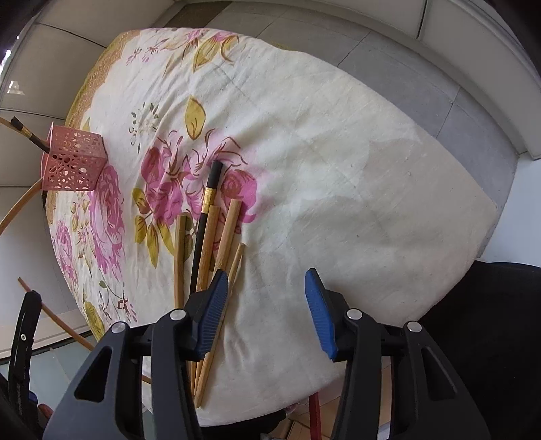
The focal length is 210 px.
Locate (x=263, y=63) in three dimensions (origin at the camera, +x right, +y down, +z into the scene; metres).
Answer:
(-0.002, -0.135, 0.137)

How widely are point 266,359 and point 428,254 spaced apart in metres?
0.147

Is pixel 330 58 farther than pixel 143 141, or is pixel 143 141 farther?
pixel 330 58

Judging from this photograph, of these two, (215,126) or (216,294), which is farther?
(215,126)

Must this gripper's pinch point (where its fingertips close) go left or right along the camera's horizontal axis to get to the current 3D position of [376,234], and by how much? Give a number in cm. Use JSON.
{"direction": "right", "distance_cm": 6.7}

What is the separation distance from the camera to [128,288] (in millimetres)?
214

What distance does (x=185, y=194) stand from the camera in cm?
16.9

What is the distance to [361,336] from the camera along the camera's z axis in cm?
6.3

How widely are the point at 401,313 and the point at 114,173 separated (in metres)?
0.339

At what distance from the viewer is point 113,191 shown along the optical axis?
8.60 inches

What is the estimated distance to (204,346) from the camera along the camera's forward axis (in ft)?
0.229

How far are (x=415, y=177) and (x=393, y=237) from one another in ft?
0.134

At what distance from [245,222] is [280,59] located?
5.43 inches

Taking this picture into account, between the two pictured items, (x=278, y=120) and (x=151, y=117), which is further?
(x=151, y=117)

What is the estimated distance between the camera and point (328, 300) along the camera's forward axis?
90 mm

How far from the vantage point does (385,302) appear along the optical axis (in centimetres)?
11.5

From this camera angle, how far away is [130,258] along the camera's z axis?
0.677ft

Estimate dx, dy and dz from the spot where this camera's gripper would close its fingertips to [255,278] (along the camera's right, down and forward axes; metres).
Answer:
(-0.009, 0.003, 0.019)

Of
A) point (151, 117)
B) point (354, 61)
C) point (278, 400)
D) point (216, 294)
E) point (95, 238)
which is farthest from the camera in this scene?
point (354, 61)

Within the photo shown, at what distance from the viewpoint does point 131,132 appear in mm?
204

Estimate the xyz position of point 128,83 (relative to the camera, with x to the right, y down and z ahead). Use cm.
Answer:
(-21.7, -21.9, 21.5)

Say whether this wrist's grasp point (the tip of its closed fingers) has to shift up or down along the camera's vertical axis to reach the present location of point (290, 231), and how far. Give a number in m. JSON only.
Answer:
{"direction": "up", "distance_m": 0.031}

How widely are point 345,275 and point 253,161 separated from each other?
101mm

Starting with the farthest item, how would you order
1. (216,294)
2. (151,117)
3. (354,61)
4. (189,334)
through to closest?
(354,61) → (151,117) → (216,294) → (189,334)

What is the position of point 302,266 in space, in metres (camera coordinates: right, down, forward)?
(0.024, 0.028, 0.135)

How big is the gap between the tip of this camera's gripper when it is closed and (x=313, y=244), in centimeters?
3.7

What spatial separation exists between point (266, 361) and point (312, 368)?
39 mm
